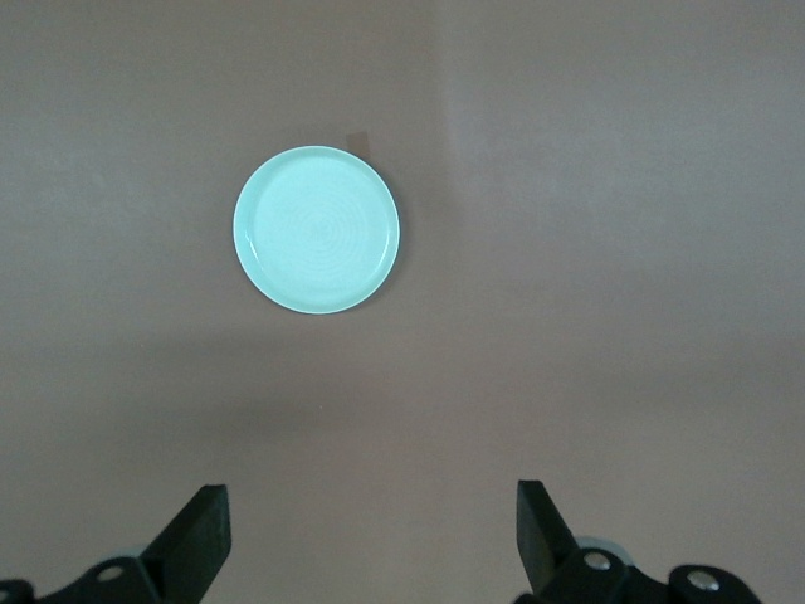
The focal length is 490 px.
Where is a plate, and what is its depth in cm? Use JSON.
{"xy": [317, 220], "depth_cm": 55.3}
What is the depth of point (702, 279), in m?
0.562
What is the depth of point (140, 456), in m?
0.592
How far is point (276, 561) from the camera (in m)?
0.612
